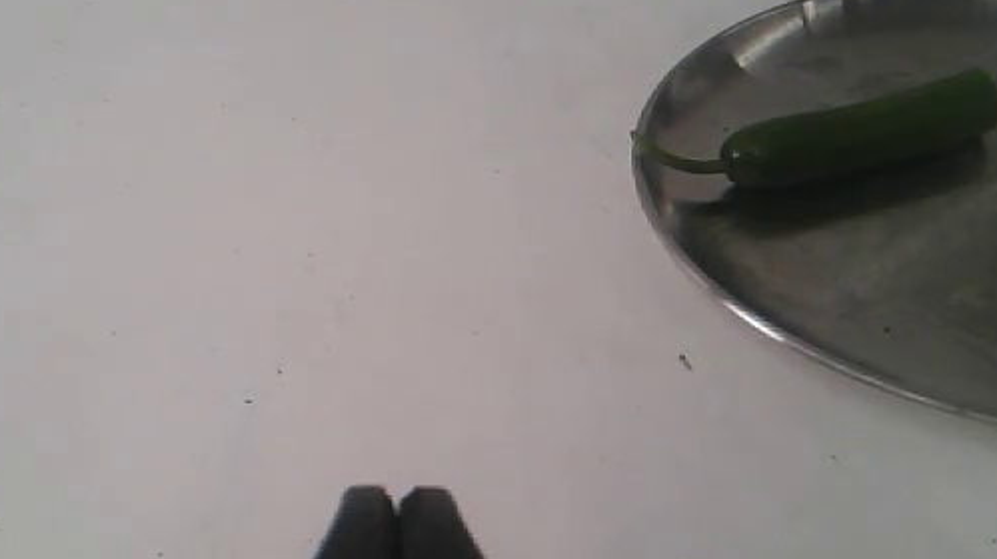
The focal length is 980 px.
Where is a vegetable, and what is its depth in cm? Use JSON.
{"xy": [868, 130], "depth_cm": 34.4}
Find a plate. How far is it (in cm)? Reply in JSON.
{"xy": [888, 292], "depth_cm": 30.8}
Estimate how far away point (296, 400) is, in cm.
31.3
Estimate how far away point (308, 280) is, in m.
0.359
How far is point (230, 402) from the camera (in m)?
0.317
